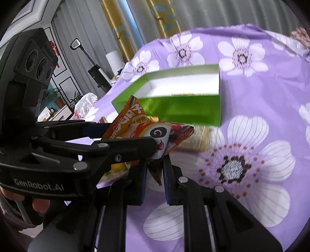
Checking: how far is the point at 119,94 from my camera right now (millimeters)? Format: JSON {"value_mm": 320}
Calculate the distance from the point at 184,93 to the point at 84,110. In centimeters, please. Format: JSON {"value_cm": 75.0}
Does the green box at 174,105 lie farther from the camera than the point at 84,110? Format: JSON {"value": false}
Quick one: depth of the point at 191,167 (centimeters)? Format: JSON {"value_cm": 16.3}
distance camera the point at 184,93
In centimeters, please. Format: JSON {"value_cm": 33.6}
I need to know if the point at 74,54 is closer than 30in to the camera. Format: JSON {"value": false}
